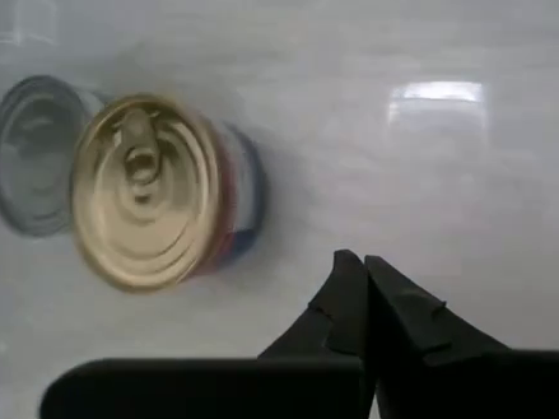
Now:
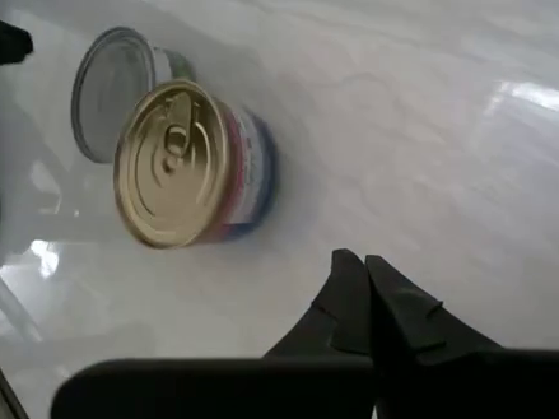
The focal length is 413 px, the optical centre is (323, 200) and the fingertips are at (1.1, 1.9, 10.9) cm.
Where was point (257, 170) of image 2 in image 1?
[246, 168]
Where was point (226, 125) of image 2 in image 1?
[201, 122]
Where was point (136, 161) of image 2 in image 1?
[96, 199]
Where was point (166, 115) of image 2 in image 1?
[119, 141]
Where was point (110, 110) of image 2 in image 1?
[40, 171]
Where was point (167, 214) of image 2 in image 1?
[149, 252]
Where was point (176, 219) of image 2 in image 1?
[162, 254]
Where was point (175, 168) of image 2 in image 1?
[148, 195]
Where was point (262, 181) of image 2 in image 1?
[254, 179]
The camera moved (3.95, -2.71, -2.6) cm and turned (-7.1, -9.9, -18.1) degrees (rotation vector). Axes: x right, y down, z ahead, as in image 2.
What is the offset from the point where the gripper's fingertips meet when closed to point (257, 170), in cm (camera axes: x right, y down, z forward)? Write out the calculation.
In image 1: (246, 168)
Lens distortion: small
With the camera's turn undone = (246, 168) rotated by (7.1, 9.9, 18.1) degrees = (338, 106)
Shift in x = 338 - 257 = 81 px
Pixels from centre = 338 - 323 = 15 px
Depth = (focal length · move right - pixels from centre · move ahead) / shift = (413 · 3.95 - 15 · (-2.6)) / 81 = (1631.35 - (-39)) / 81 = 1670.35 / 81 = 20.6 cm
Right of the camera = (x - centre x) · depth / focal length = (257 - 323) · 20.6 / 413 = -3.3 cm
Down from the camera = (y - centre y) · depth / focal length = (170 - 200) · 20.6 / 413 = -1.5 cm
From the fingertips = (right, down, depth) - fingertips = (-3.3, -1.5, 20.6) - (1.1, 1.9, 10.9) = (-4.4, -3.4, 9.7) cm
Would the fingertips close on that exact spot? no
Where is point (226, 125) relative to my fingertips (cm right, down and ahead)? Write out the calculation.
In image 1: (201, 122)
Lens distortion: small
With the camera's turn undone = (201, 122) rotated by (7.1, 9.9, 18.1) degrees = (310, 48)
Shift in x = 310 - 226 = 84 px
Pixels from centre = 310 - 323 = -13 px
Depth = (focal length · move right - pixels from centre · move ahead) / shift = (413 · 3.95 - (-13) · (-2.6)) / 84 = (1631.35 - 33.8) / 84 = 1597.55 / 84 = 19.0 cm
Right of the camera = (x - centre x) · depth / focal length = (226 - 323) · 19.0 / 413 = -4.5 cm
Down from the camera = (y - centre y) · depth / focal length = (125 - 200) · 19.0 / 413 = -3.5 cm
From the fingertips = (right, down, depth) - fingertips = (-4.5, -3.5, 19.0) - (1.1, 1.9, 10.9) = (-5.6, -5.4, 8.1) cm
Would the fingertips close on that exact spot? no
